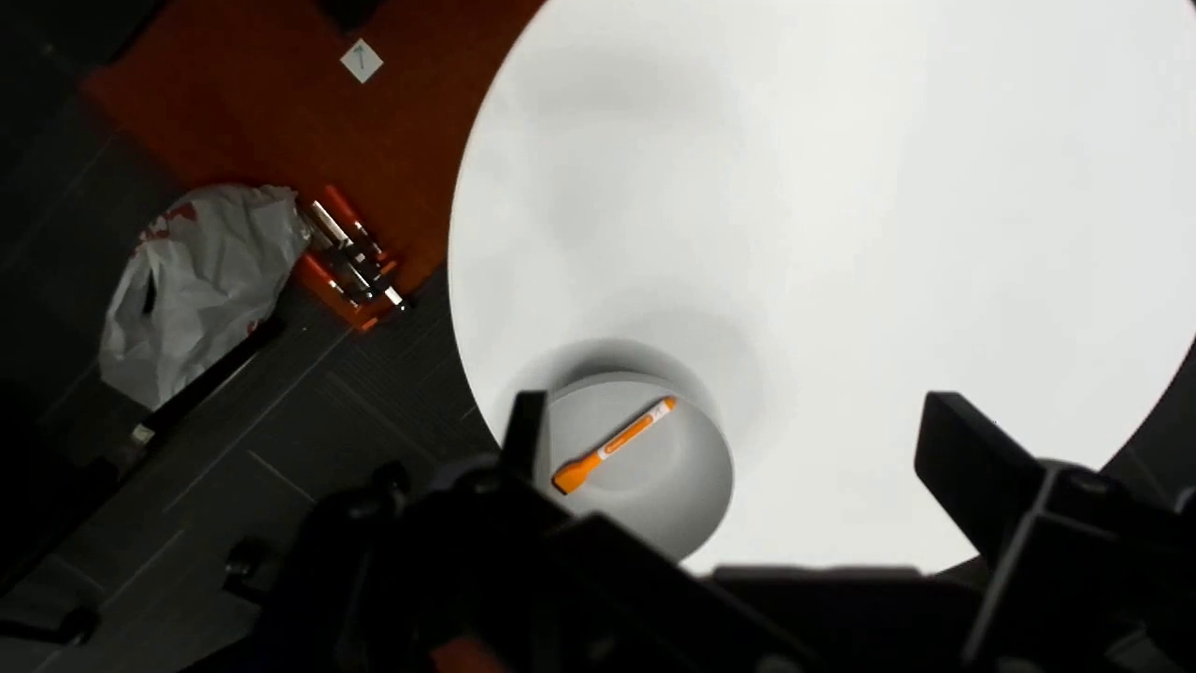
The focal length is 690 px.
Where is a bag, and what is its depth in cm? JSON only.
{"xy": [201, 279], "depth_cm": 100.4}
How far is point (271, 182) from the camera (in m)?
1.253
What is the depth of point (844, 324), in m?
0.546
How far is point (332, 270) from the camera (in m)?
1.323
